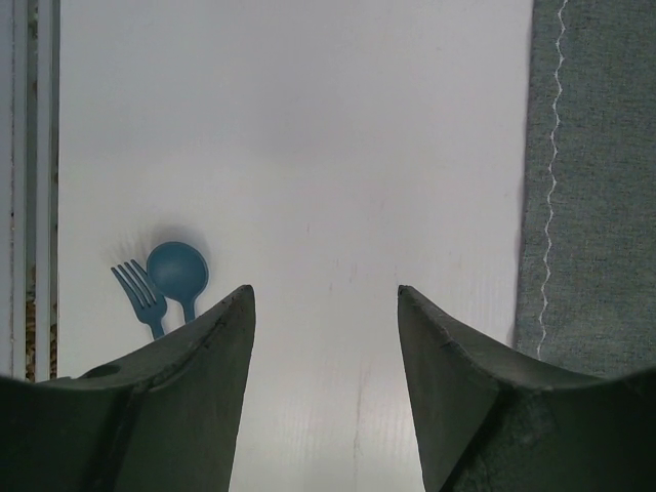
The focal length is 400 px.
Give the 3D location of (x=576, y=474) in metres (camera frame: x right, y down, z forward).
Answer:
(0.029, 0.027, 0.047)

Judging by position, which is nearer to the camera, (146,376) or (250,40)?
(146,376)

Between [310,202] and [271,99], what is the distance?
3.13 inches

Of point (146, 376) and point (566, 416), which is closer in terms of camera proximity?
point (566, 416)

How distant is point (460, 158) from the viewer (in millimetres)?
295

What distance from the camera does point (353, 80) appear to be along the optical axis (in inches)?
11.46

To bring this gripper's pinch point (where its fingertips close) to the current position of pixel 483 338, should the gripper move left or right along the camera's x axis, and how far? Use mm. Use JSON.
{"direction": "right", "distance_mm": 38}

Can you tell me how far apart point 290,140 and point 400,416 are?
0.727ft

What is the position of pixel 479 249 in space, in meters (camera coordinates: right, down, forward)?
(0.111, 0.002, 0.298)

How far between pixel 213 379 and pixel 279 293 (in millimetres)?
199

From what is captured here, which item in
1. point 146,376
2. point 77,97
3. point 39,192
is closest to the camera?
point 146,376

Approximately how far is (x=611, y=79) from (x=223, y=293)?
1.087ft

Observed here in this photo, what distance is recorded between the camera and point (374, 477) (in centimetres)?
30.1

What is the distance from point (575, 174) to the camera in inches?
11.74

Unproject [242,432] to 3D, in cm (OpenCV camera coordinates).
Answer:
(-6.6, 13.9, 29.7)

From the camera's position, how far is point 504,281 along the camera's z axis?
0.300m

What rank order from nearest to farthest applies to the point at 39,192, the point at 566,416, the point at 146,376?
1. the point at 566,416
2. the point at 146,376
3. the point at 39,192

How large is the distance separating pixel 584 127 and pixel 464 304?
0.529 feet

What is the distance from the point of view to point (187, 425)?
0.079m

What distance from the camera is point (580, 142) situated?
29.8 cm

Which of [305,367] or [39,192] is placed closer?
[305,367]

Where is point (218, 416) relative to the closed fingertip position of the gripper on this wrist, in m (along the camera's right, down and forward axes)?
(-0.026, 0.024, -0.050)

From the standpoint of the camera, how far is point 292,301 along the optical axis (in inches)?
11.61

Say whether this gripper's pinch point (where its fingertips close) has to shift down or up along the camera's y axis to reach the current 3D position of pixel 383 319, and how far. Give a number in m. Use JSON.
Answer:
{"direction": "down", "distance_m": 0.035}

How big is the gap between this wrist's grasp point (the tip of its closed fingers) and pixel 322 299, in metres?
0.148

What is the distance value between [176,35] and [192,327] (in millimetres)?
263

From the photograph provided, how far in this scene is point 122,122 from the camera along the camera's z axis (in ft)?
0.939
